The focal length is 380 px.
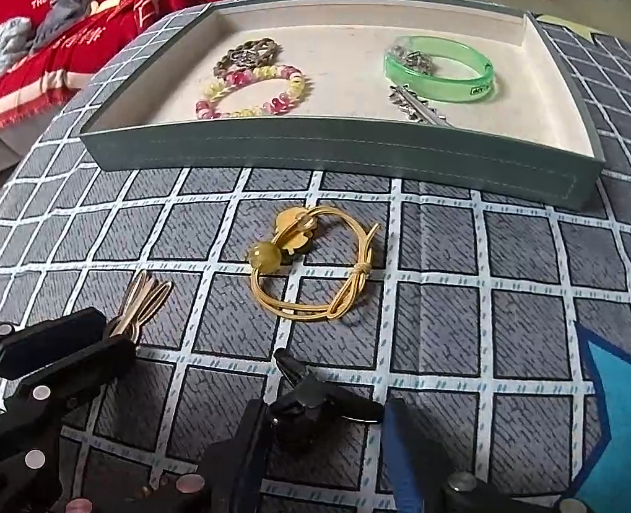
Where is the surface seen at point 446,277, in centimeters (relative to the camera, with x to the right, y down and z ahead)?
(5.3, 0.7, 14.8)

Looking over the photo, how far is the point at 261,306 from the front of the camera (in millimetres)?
152

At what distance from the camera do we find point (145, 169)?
21.9cm

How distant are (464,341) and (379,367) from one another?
0.111ft

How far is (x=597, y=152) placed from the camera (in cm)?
13.9

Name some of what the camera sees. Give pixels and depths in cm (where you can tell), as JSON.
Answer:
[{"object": "green bangle", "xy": [439, 70]}, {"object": "grey tray", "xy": [334, 153], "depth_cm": 17.9}, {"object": "beige bunny-ear hair clip", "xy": [142, 299], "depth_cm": 16.3}, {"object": "yellow cord hair tie", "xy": [316, 265]}, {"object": "beaded bracelet", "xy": [251, 92]}, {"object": "black hair pin", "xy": [312, 398], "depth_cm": 11.4}]

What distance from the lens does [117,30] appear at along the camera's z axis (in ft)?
2.616

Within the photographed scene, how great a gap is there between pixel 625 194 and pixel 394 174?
0.457 ft

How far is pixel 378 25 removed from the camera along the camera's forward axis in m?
0.294

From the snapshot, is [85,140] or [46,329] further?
[85,140]

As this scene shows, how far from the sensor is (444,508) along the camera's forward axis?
6.4 centimetres

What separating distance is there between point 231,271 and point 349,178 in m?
0.074

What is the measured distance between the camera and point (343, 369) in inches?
5.22

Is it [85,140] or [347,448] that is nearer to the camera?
[347,448]

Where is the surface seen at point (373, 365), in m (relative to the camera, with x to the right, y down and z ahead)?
(0.021, 0.039, 0.131)

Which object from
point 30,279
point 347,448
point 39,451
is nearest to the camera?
point 39,451

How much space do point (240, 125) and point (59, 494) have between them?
0.168 metres

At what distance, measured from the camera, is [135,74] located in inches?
9.45
